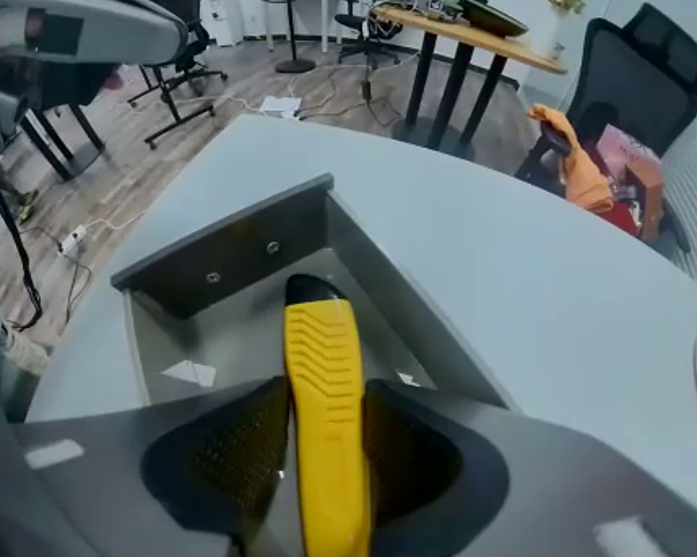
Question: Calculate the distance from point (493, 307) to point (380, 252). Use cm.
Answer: Best guess: 9.3 cm.

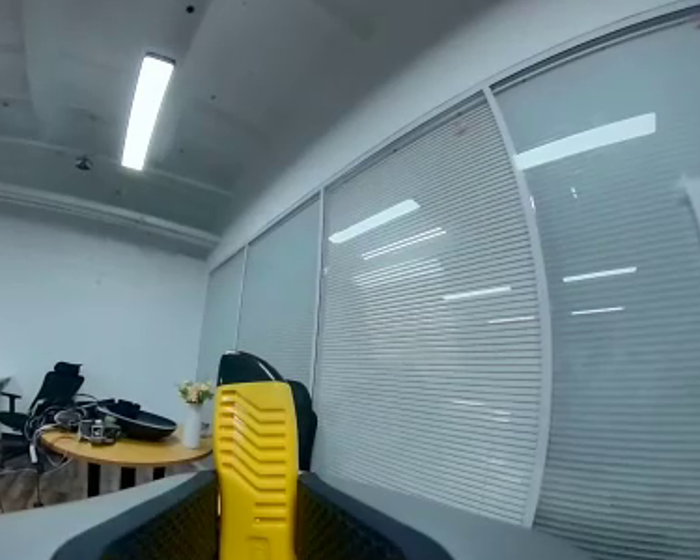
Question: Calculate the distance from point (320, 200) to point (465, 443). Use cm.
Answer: Best guess: 151.0 cm.

